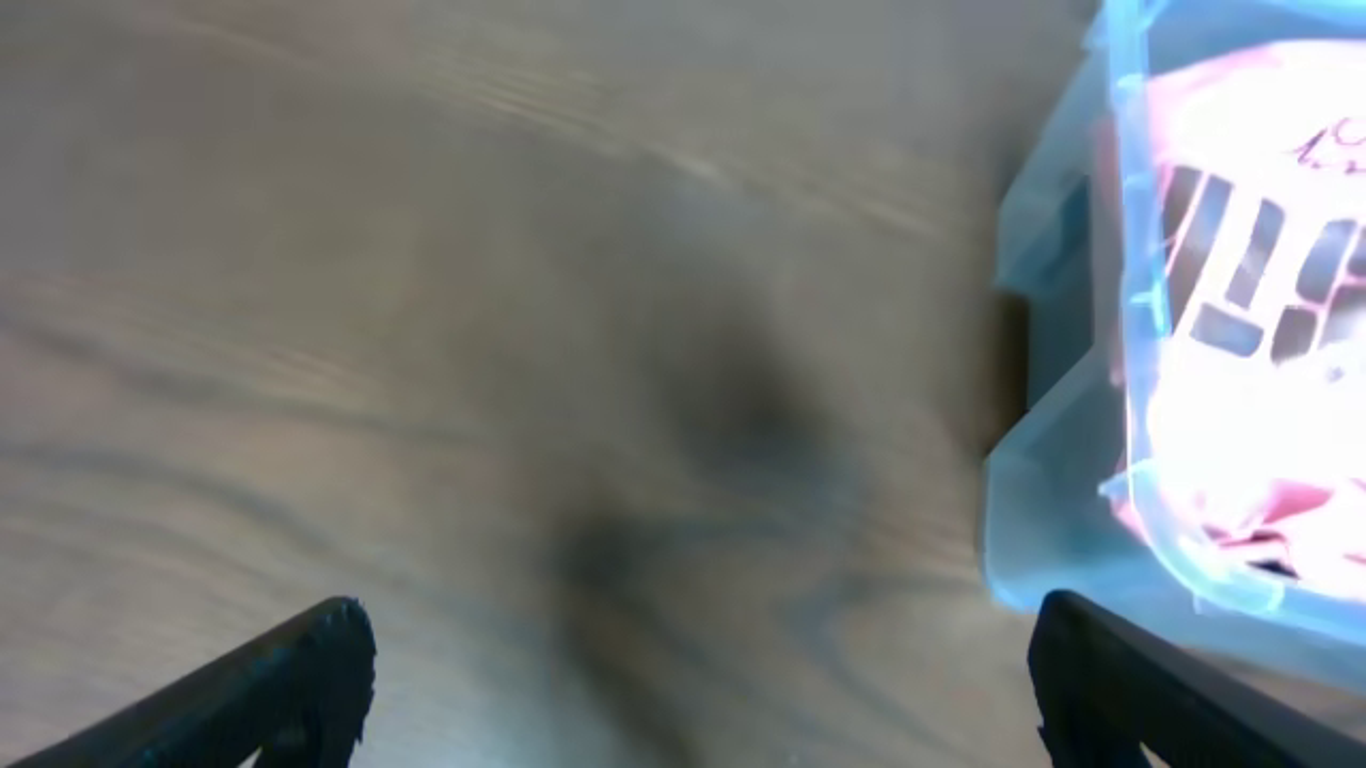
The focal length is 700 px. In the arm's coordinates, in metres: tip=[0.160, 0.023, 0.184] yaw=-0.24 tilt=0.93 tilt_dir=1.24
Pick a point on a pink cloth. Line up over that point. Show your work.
Pink cloth: at (1260, 278)
Going straight down, the gripper lands at: (623, 694)
Gap right in the picture ≈ 0.181 m
Gap up in the picture ≈ 0.110 m
Picture right, in the arm's axes = (cos(yaw), sin(yaw)) = (cos(-0.24), sin(-0.24)) = (0.971, -0.238)
Picture up, in the arm's axes = (-sin(yaw), cos(yaw)) = (0.238, 0.971)
Move = gap right × picture right + gap up × picture up = 0.181 × (0.971, -0.238) + 0.110 × (0.238, 0.971) = (0.202, 0.064) m
New position = tip + move = (0.160, 0.023) + (0.202, 0.064) = (0.362, 0.087) m
Distance to move = √(0.202² + 0.064²) = 0.212 m
Lined up before moving (within 0.02 m)? 0.212 ≥ 0.02, so no
